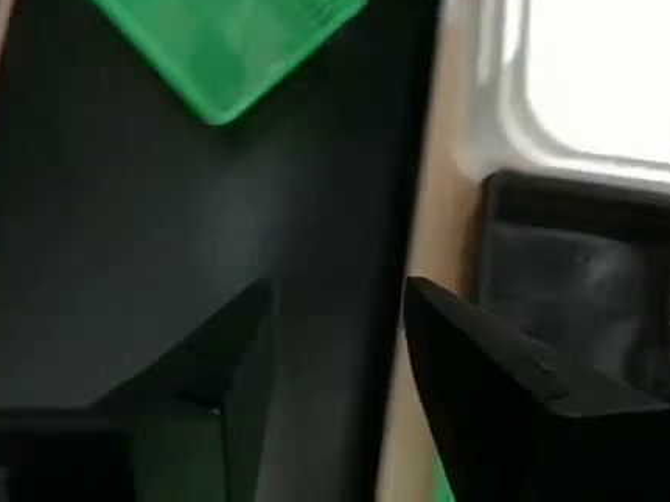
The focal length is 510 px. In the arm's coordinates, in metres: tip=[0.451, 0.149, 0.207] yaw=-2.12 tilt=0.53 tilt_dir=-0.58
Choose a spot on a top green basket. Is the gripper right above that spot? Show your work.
Top green basket: at (226, 6)
Spot straight below the gripper: (314, 308)
Gap right in the picture: about -0.058 m
Gap up in the picture: about 0.197 m
Picture right, in the arm's axes = (cos(yaw), sin(yaw)) = (cos(-2.12), sin(-2.12)) = (-0.522, -0.853)
Picture up, in the arm's axes = (-sin(yaw), cos(yaw)) = (0.853, -0.522)
Move = gap right * picture right + gap up * picture up = -0.058 * (-0.522, -0.853) + 0.197 * (0.853, -0.522) = (0.198, -0.053) m
Target = tip + move = (0.451, 0.149) + (0.198, -0.053) = (0.649, 0.096) m
Distance to move = sqrt(0.198^2 + (-0.053)^2) = 0.205 m
Lined up (within 0.02 m)? 0.205 >= 0.02, so no
